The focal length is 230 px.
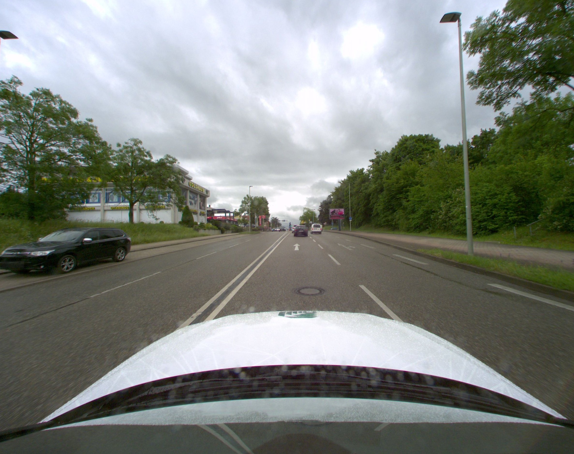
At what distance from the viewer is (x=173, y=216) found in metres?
42.4

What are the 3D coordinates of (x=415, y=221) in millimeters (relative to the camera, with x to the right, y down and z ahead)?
(15482, -594, 27577)

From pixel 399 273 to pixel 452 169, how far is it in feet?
70.2

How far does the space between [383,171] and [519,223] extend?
96.7ft

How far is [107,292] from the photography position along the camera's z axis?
6101mm

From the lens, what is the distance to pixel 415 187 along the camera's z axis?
100ft

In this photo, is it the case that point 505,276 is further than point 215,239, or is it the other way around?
point 215,239

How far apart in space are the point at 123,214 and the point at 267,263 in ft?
145

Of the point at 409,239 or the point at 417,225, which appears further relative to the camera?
the point at 417,225

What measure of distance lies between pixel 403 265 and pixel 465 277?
2285 mm

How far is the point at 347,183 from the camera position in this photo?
5881 centimetres

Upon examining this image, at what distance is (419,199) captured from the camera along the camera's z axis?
27.3 m

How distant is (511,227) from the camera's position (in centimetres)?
1601

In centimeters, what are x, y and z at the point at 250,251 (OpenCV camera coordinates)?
(-213, 141, 1394)

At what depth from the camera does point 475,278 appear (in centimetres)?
639

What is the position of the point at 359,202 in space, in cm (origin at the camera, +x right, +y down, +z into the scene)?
(1543, -509, 4931)

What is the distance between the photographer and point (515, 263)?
6.89 metres

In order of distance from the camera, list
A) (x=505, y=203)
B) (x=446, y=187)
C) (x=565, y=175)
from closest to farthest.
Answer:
(x=565, y=175)
(x=505, y=203)
(x=446, y=187)

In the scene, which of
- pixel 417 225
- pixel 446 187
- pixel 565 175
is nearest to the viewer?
pixel 565 175

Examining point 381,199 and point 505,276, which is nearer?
point 505,276

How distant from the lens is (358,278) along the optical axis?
22.0 feet

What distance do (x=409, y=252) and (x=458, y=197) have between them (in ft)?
43.2

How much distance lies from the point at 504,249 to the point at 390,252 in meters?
5.03
